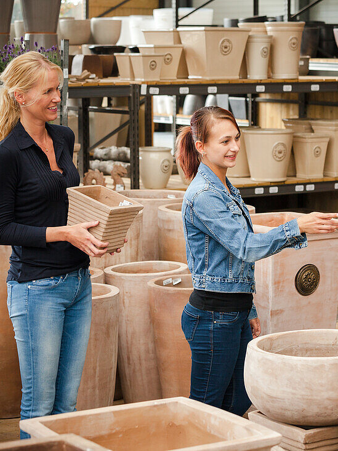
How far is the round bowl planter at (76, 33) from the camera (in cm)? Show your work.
Endpoints: (58, 31), (91, 31)
Physical size ≈ 31.7 cm
Apparent size = 91 − 58 = 33 px
Focal length ≈ 820 px
Depth = focal length × physical size / apparent size = 820 × 31.7 / 33 = 787.7 cm
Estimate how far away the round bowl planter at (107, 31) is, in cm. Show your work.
Endpoints: (90, 29), (121, 29)
Physical size ≈ 30.0 cm
Apparent size = 121 − 90 = 31 px
Depth = focal length × physical size / apparent size = 820 × 30.0 / 31 = 793.5 cm
